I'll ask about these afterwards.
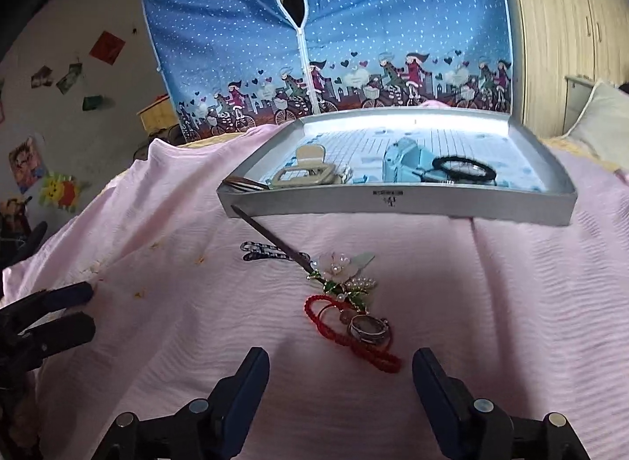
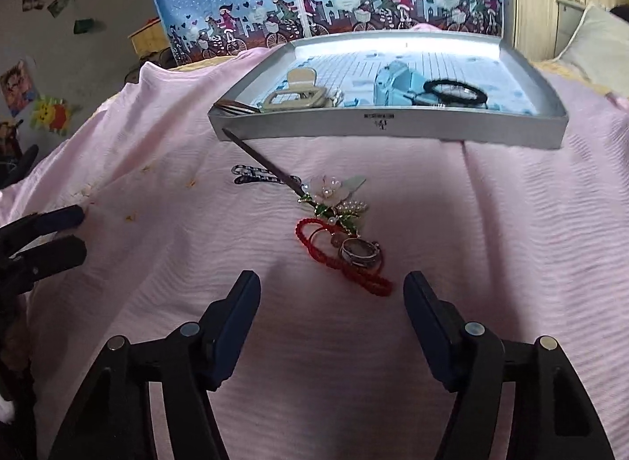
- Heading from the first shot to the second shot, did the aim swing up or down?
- Down
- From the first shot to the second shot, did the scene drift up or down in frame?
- Up
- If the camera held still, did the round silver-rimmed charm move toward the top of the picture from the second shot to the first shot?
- No
